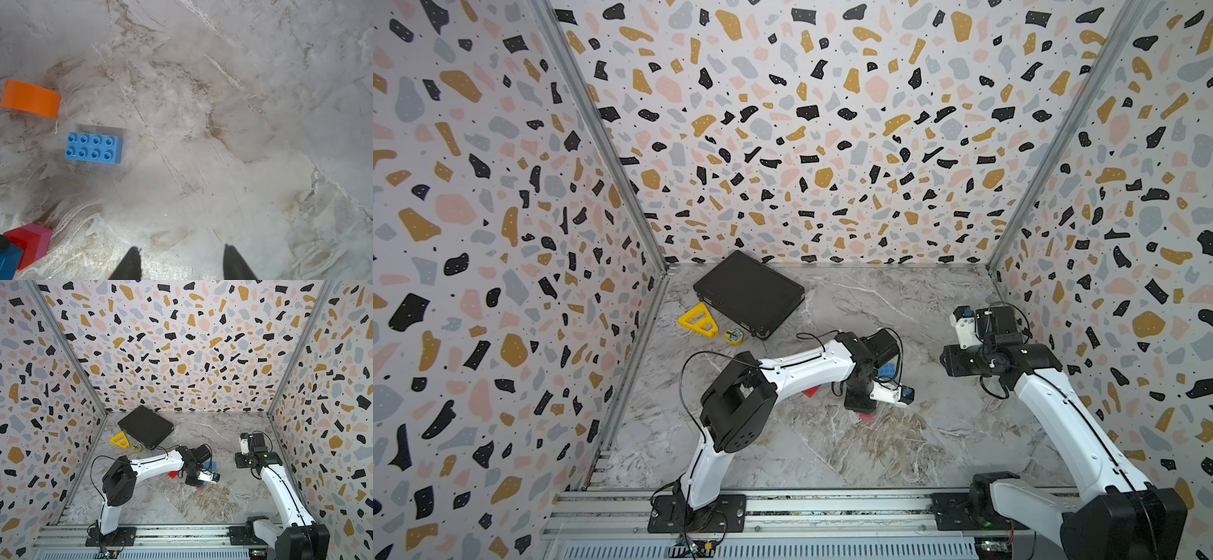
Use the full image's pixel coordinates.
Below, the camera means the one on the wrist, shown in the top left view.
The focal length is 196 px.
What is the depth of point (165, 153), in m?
0.26
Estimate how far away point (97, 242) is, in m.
0.25
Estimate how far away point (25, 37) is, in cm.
28.4
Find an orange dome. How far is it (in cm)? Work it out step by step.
Position in the image: (29, 99)
Edges: (28, 111), (34, 85)
Size in the image = √((34 - 28)² + (111 - 85)²) = 27 px
Real size ≈ 3.2 cm
Depth = focal length · real size / size in the image = 196 · 3.2 / 27 = 23.2 cm
